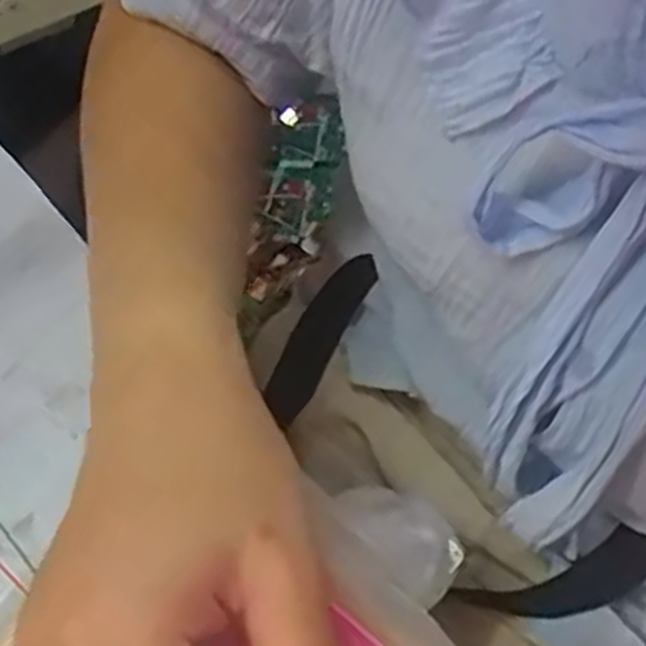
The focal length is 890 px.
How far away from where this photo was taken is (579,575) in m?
0.363

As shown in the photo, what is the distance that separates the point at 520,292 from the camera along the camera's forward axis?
288 millimetres

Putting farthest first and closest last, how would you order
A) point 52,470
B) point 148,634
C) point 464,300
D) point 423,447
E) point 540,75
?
point 423,447 → point 52,470 → point 464,300 → point 540,75 → point 148,634

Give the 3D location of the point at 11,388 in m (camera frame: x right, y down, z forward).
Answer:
(-0.134, 0.028, 0.384)

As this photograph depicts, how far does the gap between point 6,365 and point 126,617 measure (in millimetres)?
213

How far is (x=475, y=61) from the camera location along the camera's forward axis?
0.265m

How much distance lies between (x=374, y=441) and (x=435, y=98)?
0.202 metres

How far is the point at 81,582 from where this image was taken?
210mm

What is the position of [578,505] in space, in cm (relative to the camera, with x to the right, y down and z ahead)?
(8.3, 5.9, 29.5)

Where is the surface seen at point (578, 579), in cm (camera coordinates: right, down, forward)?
(10.2, 10.2, 36.3)

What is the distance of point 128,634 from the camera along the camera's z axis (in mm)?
205

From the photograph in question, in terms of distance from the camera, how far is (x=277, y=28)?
337mm

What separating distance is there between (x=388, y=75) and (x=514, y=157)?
0.055 meters

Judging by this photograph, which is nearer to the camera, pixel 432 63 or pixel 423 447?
pixel 432 63

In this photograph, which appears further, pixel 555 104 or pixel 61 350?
pixel 61 350

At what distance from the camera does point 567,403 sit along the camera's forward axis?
29.7cm

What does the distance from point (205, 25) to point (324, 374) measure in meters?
0.190

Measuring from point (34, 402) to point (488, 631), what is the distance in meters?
0.217

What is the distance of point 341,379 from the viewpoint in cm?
45.6

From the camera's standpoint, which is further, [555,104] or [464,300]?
[464,300]

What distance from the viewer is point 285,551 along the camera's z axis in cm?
22.8

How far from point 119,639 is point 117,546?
20 mm

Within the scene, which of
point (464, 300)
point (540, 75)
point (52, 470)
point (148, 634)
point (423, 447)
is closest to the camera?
point (148, 634)
